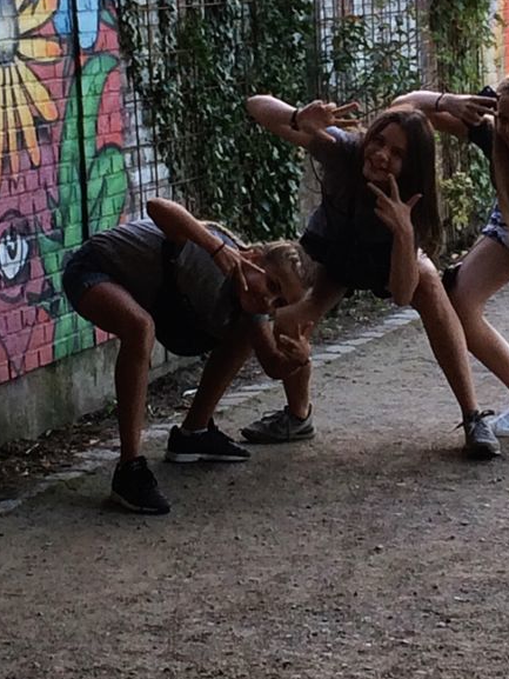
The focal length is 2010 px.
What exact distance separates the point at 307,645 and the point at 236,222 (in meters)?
4.77

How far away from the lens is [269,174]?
10.2 meters

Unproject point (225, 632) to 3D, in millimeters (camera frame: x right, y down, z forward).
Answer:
(-79, 803, 5622)

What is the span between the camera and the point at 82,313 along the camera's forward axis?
7121 mm

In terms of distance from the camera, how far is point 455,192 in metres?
12.9

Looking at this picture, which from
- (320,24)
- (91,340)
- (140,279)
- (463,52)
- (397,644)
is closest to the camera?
(397,644)

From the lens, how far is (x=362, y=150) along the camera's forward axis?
7.30 m

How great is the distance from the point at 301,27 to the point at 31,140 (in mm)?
2960

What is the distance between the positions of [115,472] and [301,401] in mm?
1155

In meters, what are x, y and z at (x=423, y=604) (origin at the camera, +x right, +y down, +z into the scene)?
(0.48, 0.75, 5.79)

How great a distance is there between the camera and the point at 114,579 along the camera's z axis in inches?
243

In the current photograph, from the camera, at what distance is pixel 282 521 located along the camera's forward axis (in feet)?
22.1

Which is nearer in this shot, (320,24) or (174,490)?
(174,490)

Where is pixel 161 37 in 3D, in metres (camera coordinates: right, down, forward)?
(-0.43, -1.38, 9.19)

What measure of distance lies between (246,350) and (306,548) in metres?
1.22

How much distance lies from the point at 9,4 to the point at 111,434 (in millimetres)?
1786

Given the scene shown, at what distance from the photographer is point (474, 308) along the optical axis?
7.73 m

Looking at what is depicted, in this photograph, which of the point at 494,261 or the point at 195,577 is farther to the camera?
the point at 494,261

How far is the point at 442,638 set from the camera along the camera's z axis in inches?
216

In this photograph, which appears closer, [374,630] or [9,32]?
[374,630]

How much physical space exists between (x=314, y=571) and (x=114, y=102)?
3.23m

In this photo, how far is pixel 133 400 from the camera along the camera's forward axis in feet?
22.9

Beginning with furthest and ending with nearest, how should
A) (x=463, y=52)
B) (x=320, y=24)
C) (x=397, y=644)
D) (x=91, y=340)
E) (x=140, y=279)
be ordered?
(x=463, y=52) → (x=320, y=24) → (x=91, y=340) → (x=140, y=279) → (x=397, y=644)
